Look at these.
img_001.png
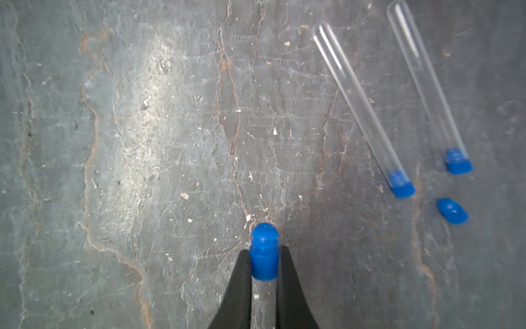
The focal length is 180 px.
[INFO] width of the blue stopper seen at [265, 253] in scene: 0.015 m
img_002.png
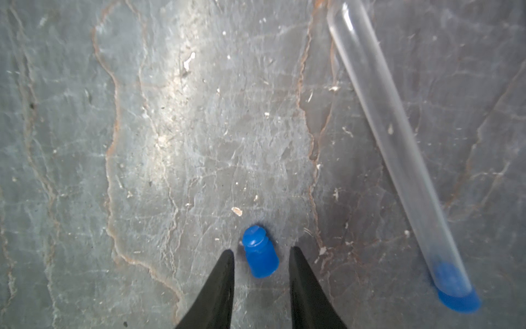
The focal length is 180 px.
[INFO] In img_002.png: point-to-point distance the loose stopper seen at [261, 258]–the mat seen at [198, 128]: 0.073 m
